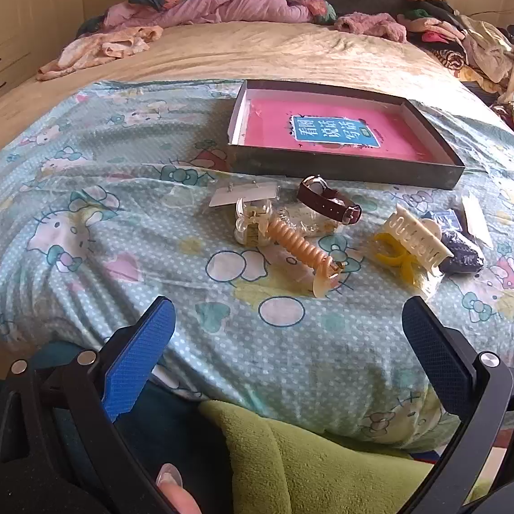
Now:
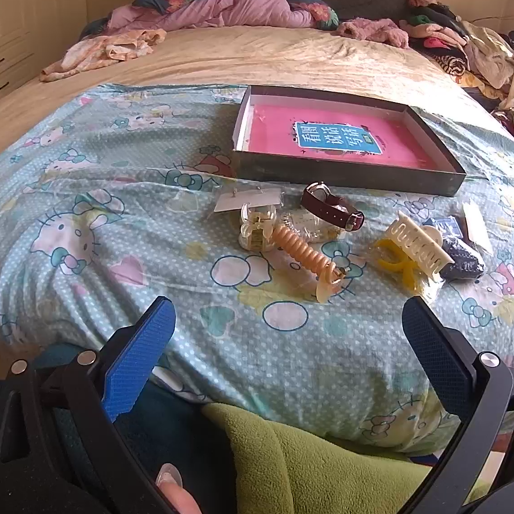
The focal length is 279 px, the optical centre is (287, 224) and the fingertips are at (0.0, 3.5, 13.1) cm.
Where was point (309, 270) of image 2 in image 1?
[306, 264]
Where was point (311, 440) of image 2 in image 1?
[309, 438]
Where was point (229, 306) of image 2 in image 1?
[224, 301]
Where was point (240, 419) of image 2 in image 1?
[236, 417]
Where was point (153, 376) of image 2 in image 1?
[152, 375]
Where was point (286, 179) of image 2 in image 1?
[282, 172]
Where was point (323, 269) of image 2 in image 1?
[320, 263]
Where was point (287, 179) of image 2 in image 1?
[283, 173]
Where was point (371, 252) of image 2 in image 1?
[369, 246]
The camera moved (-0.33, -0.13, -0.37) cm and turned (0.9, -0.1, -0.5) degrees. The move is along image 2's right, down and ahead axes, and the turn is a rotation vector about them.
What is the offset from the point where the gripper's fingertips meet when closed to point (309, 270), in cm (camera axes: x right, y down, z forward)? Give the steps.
Match in image 1: (306, 264)
Lens distortion: small
Corrected for the turn = (306, 264) rotated by (-0.9, 0.1, 0.5) degrees = (306, 269)
Disparity in x = 306 − 309 = -3 px, too small to triangulate
Depth ≈ 23.6 cm
Right of the camera = (x − centre x) × depth / focal length = (309 − 287) × 23.6 / 279 = 1.9 cm
Down from the camera = (y − centre y) × depth / focal length = (270 − 224) × 23.6 / 279 = 3.9 cm
Offset = (right, down, depth) − fingertips = (1.9, 3.9, 23.6) − (0.0, 3.5, 13.1) = (1.9, 0.4, 10.5) cm
If I closed now, would that point be between the fingertips? no
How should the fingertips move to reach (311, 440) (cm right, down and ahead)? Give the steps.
Match in image 1: (309, 438)
Lens distortion: too large to triangulate
Depth ≈ 13.9 cm
Right of the camera ≈ 1.6 cm
Down from the camera ≈ 13.9 cm
Offset = (right, down, depth) − fingertips = (1.6, 13.9, 13.9) − (0.0, 3.5, 13.1) = (1.6, 10.4, 0.8) cm
If I closed now, would that point be between the fingertips? no
